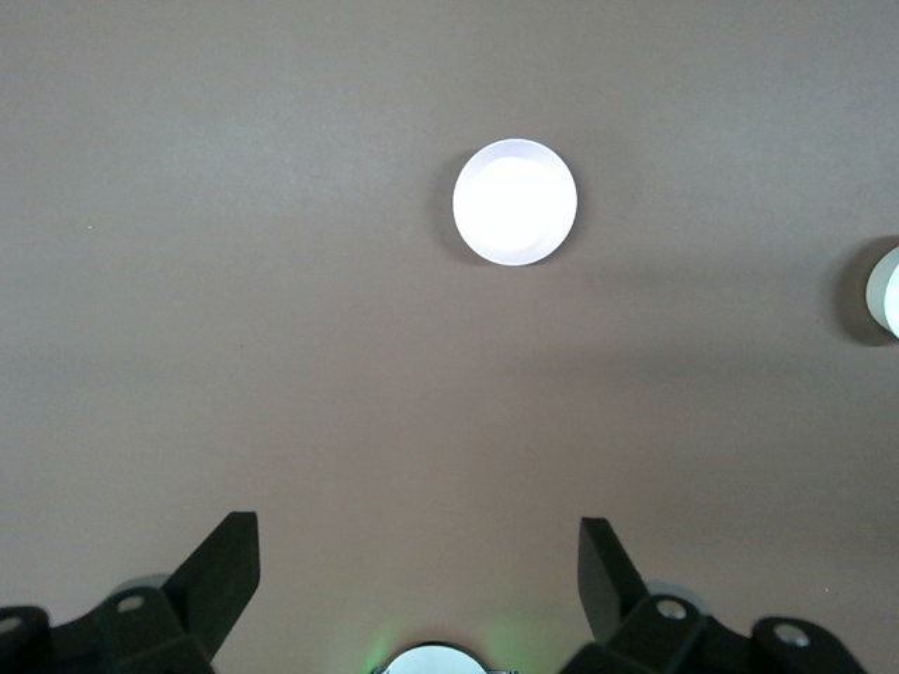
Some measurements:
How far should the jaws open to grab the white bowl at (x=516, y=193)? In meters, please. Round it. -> 0.12
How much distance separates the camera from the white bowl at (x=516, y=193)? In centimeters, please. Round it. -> 56
